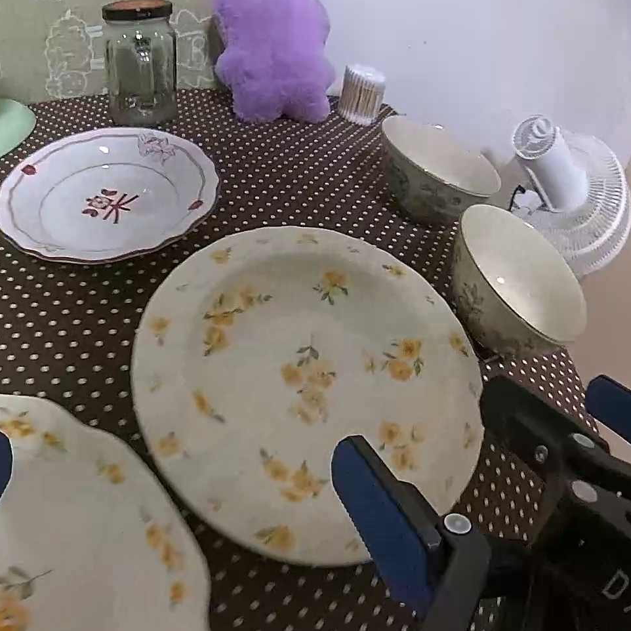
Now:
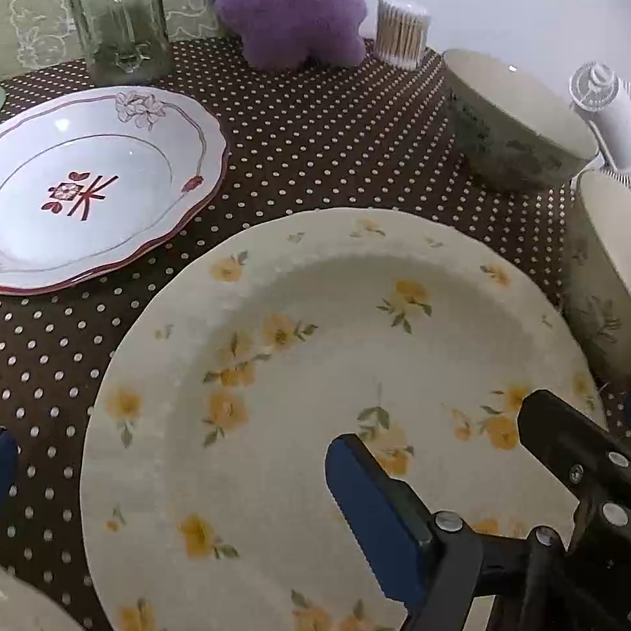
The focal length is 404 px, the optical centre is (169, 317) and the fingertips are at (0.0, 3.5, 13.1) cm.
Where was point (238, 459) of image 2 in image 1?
[225, 365]
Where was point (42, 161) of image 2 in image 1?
[80, 178]
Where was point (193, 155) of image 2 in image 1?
[195, 185]
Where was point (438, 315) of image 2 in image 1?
[352, 294]
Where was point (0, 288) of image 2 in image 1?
[69, 259]
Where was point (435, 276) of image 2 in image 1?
[351, 270]
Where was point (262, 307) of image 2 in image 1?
[239, 280]
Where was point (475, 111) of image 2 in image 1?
[397, 164]
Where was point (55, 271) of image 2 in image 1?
[105, 252]
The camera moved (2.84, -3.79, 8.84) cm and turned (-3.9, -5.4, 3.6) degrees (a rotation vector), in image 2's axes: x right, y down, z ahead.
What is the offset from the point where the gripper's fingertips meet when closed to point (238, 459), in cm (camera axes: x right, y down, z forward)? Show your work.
Match in image 1: (225, 365)
Lens distortion: small
Corrected for the turn = (225, 365) rotated by (3.9, 5.4, -3.6) degrees = (266, 333)
Parallax in y = 333 − 459 = -126 px
Pixels from centre = 333 − 317 = 16 px
Depth = (focal length × move down − pixels from centre × move ahead) / parallax = (404 × (-3.79) − 16 × 8.84) / (-126) = (-1531.16 − 141.44) / (-126) = -1672.6 / (-126) = 13.3 cm
Right of the camera ≈ 2.4 cm
Down from the camera ≈ 4.9 cm
From the fingertips = (right, down, depth) − fingertips = (2.4, 4.9, 13.3) − (0.0, 3.5, 13.1) = (2.4, 1.4, 0.2) cm
Would the fingertips close on that exact spot? maybe
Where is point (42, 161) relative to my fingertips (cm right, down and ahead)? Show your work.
Match in image 1: (80, 178)
Lens distortion: large, but it has little effect on this depth
Corrected for the turn = (80, 178) rotated by (3.9, 5.4, -3.6) degrees = (108, 154)
Parallax in x = 108 − 42 = 66 px
Pixels from centre = 108 − 169 = -61 px
Depth = (focal length × move right − pixels from centre × move ahead) / parallax = (404 × 2.84 − (-61) × 8.84) / 66 = (1147.36 − (-539.24)) / 66 = 1686.6 / 66 = 25.6 cm
Right of the camera ≈ -8.8 cm
Down from the camera ≈ -10.8 cm
From the fingertips = (right, down, depth) − fingertips = (-8.8, -10.8, 25.6) − (0.0, 3.5, 13.1) = (-8.8, -14.3, 12.5) cm
Would the fingertips close on that exact spot? no
